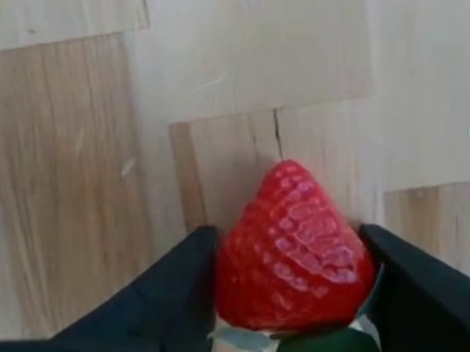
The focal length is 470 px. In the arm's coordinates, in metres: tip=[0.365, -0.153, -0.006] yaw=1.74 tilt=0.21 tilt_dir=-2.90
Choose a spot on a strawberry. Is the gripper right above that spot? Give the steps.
Strawberry: at (294, 258)
Going straight down, the gripper lands at: (292, 246)
Error right in the picture ≈ -0.001 m
Error up in the picture ≈ 0.005 m, ignoring height (the point only appears below the landing spot because of the viewpoint)
Picture right, in the arm's axes = (cos(yaw), sin(yaw)) = (cos(1.74), sin(1.74)) = (-0.168, 0.986)
Picture up, in the arm's axes = (-sin(yaw), cos(yaw)) = (-0.986, -0.168)
Move = error right × picture right + error up × picture up = -0.001 × (-0.168, 0.986) + 0.005 × (-0.986, -0.168) = (-0.005, -0.002) m
New position = tip + move = (0.365, -0.153) + (-0.005, -0.002) = (0.360, -0.155) m
Distance to move = √((-0.005)² + (-0.002)²) = 0.005 m
Lined up (within 0.02 m)? 0.005 < 0.02, so yes
